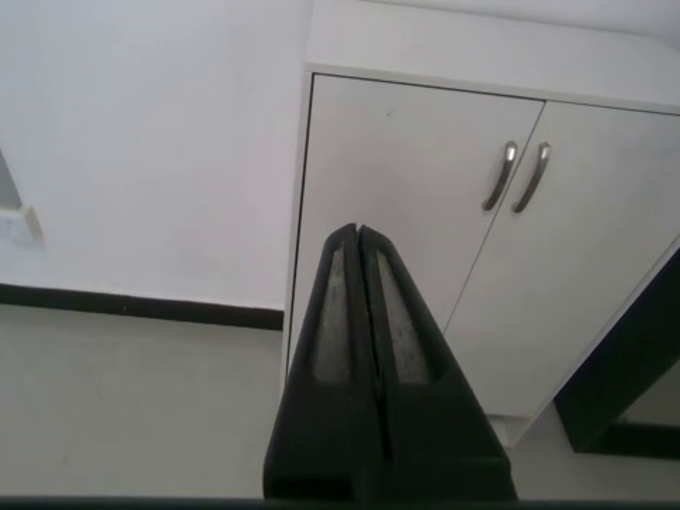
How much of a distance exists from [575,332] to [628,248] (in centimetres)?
20.1

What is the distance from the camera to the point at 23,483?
939mm

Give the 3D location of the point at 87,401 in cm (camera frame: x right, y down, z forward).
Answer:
(-61.7, 35.7, 108.5)

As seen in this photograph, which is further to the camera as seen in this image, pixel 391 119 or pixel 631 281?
pixel 631 281

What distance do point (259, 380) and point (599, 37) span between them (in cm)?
102.3

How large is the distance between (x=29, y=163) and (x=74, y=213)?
0.141 m

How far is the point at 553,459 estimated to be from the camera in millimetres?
1165

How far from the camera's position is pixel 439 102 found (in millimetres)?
552

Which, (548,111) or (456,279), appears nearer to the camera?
(548,111)

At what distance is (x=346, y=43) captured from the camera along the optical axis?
575 mm

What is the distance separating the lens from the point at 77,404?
1.079 m

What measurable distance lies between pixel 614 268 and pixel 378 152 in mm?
445

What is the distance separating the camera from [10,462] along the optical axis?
0.965 m

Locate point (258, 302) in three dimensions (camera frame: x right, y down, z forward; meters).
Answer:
(-0.226, 0.130, 1.253)

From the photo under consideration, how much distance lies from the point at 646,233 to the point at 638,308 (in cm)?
36.8

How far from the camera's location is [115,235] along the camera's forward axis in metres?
1.092

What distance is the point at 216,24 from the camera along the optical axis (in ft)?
2.584

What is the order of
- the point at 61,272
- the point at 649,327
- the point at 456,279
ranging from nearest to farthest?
the point at 456,279 → the point at 649,327 → the point at 61,272

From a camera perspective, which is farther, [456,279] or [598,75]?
[456,279]

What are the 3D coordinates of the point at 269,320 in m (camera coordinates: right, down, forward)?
(-0.200, 0.185, 1.289)

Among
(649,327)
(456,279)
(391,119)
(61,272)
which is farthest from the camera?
(61,272)

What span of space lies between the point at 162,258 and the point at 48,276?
1.102ft

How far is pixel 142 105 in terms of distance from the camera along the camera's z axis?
0.879m
